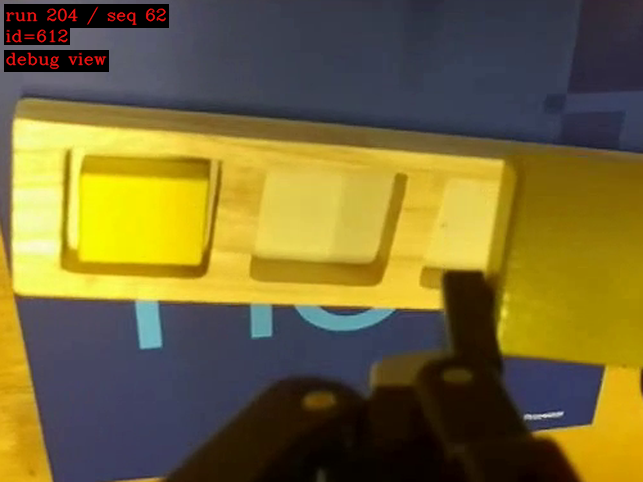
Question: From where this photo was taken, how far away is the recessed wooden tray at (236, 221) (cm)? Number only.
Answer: 26.0

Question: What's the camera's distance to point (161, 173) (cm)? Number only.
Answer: 24.6

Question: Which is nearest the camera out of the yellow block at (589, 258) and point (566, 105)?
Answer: yellow block at (589, 258)

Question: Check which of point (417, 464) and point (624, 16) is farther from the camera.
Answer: point (624, 16)

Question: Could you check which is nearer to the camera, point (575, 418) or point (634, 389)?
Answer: point (575, 418)

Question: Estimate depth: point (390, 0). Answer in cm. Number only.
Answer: 24.2

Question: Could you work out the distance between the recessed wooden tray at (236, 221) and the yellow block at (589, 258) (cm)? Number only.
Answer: 12.7

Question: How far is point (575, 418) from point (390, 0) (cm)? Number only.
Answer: 18.6

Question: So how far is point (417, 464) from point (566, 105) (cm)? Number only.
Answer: 17.2

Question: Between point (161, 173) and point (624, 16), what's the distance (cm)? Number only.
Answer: 13.2

